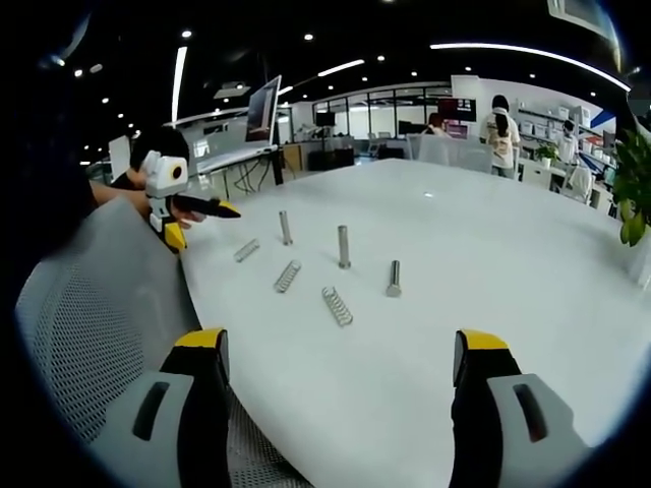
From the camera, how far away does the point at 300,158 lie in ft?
15.896

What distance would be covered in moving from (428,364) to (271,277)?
0.716 feet

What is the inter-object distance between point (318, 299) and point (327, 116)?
16.243 feet

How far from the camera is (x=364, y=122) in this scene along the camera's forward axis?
5043 mm

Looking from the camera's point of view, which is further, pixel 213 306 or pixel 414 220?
pixel 414 220

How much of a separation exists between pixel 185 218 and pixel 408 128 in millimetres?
5165

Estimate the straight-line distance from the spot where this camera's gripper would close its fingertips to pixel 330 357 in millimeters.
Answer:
60

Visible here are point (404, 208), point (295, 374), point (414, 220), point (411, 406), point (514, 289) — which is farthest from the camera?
point (404, 208)

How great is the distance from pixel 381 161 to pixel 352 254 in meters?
1.027

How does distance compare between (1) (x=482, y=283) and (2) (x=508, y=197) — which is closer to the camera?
(1) (x=482, y=283)

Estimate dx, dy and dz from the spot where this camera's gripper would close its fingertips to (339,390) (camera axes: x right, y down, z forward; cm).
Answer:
(-0.1, 5.6, 1.3)

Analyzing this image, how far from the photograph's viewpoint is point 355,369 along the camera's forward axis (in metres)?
0.155

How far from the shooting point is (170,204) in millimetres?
296

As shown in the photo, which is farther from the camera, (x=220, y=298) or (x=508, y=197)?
(x=508, y=197)

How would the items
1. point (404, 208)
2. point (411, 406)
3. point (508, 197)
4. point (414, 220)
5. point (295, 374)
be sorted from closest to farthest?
point (411, 406) < point (295, 374) < point (414, 220) < point (404, 208) < point (508, 197)

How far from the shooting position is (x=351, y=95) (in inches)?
187.71

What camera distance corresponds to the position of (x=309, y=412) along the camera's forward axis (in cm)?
12.1

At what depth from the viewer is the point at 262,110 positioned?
64.1cm

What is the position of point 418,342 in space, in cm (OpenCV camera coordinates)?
(7.7, 9.4, 17.2)

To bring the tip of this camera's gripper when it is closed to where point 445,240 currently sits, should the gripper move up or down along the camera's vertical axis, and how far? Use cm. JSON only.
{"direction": "up", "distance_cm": 6.1}

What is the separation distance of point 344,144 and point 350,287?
213.62 inches

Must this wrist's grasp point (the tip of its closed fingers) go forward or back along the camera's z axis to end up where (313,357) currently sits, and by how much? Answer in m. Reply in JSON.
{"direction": "forward", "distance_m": 0.043}

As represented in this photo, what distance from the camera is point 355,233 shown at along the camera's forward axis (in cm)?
37.9

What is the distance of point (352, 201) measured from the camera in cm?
53.5

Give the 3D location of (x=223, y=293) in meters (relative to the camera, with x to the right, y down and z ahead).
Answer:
(-0.147, 0.070, 0.251)

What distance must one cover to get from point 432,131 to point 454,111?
3.605 ft

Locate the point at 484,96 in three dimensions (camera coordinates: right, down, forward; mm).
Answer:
(3184, -3059, 2972)
